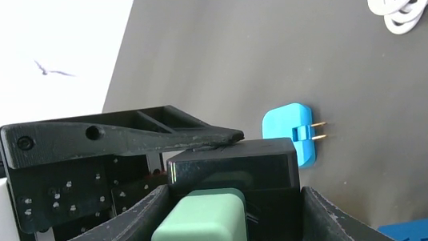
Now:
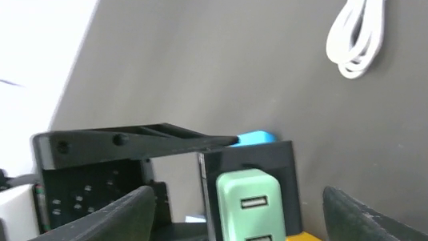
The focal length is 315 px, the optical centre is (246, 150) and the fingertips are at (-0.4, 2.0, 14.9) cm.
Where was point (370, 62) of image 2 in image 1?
[422, 10]
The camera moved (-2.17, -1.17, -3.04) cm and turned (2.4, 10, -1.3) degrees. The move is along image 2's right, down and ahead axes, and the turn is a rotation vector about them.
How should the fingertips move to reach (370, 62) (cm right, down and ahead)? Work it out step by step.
Same point in image 1: (422, 10)
Lens distortion: small
With the camera's turn undone = (422, 10) rotated by (-2.4, -10, 1.3) degrees = (356, 38)
Disparity in y = 38 − 62 = -24 px
Pixels from centre = 38 − 150 = -112 px
Depth = (focal length × move down − pixels from centre × move ahead) ÷ disparity = (315 × (-1.17) − (-112) × (-3.04)) ÷ (-24) = (-368.55 − 340.48) ÷ (-24) = -709.03 ÷ (-24) = 29.5 cm
Right of the camera ≈ 11.7 cm
Down from the camera ≈ -8.4 cm
Offset = (right, down, depth) − fingertips = (11.7, -8.4, 29.5) − (-0.4, 2.0, 14.9) = (12.1, -10.4, 14.6) cm
Between the fingers? no
